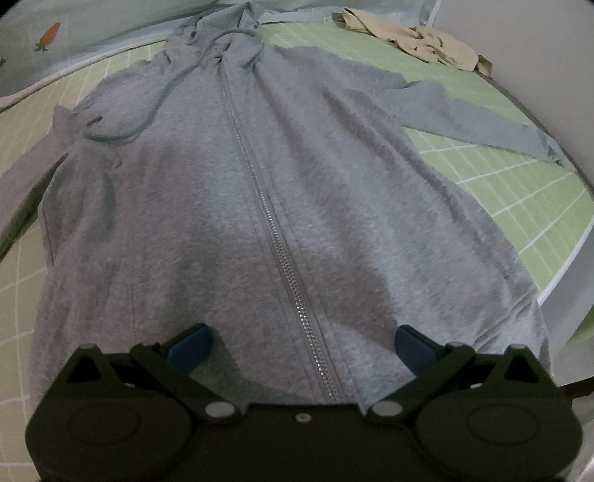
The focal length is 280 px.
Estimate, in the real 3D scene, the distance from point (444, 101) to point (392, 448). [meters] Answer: Approximately 0.452 meters.
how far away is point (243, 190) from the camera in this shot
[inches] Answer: It's 7.7 inches away.
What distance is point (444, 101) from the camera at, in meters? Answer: About 0.354 meters.
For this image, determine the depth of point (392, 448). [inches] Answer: Roughly 1.6 inches from the viewpoint.
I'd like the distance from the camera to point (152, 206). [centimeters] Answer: Depth: 17.8 centimeters.
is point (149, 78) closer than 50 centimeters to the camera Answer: yes
